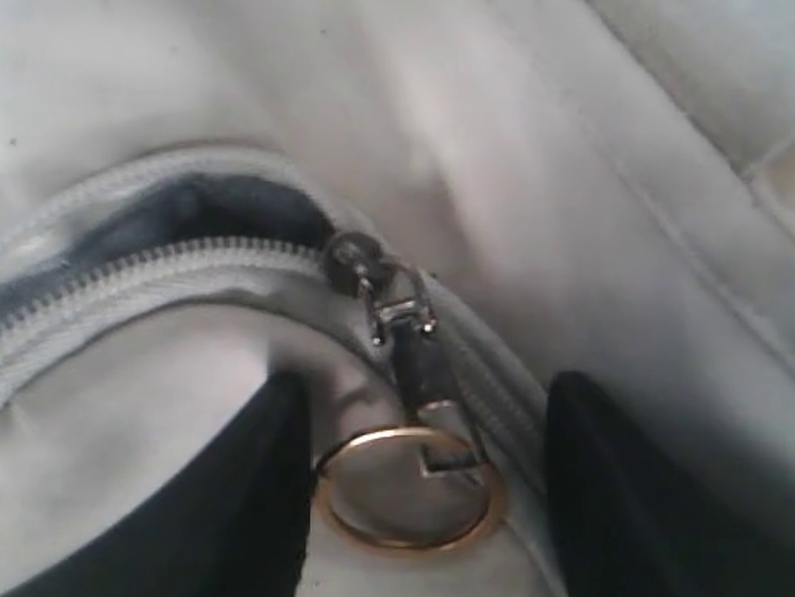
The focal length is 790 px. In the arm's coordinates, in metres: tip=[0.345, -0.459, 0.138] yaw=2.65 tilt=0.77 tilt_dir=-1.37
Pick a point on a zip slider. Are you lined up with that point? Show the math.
Zip slider: pixel (362, 270)
Going straight down, the gripper lands at: (427, 430)
Offset right in the image ~ -0.003 m
Offset up in the image ~ 0.022 m
Image right, in the arm's axes = (cos(yaw), sin(yaw)) = (cos(2.65), sin(2.65)) = (-0.882, 0.472)
Image up, in the arm's axes = (-sin(yaw), cos(yaw)) = (-0.472, -0.882)
Move = offset right * image right + offset up * image up = -0.003 * (-0.882, 0.472) + 0.022 * (-0.472, -0.882) = (-0.008, -0.021) m
Target = tip + move = (0.345, -0.459) + (-0.008, -0.021) = (0.337, -0.480) m
Length of the move = sqrt((-0.008)**2 + (-0.021)**2) = 0.022 m
Lined up (within 0.02 m)? 0.022 >= 0.02, so no
